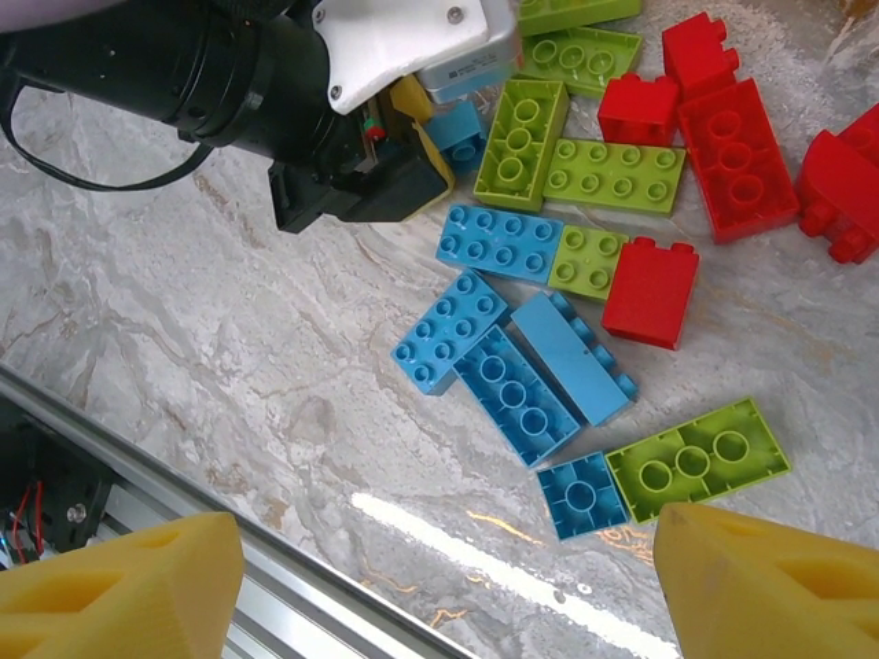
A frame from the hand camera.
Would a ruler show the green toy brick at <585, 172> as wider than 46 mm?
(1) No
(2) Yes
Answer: 1
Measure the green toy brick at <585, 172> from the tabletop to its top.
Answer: 15 mm
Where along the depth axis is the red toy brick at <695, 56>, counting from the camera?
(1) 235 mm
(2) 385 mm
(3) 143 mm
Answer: 1
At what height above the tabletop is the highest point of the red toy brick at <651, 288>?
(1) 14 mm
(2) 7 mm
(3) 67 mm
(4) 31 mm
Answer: 4
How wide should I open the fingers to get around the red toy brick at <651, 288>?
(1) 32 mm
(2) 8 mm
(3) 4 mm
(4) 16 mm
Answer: 1
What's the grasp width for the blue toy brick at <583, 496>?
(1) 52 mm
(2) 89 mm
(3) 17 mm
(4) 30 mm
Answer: 4
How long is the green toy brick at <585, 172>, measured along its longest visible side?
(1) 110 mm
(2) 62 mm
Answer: 2
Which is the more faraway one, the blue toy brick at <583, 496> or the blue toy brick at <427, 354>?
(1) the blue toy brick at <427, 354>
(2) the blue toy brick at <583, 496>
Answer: 1
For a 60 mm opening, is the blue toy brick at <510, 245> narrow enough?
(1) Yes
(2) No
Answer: 1
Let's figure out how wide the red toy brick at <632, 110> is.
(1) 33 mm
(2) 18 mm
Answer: 1
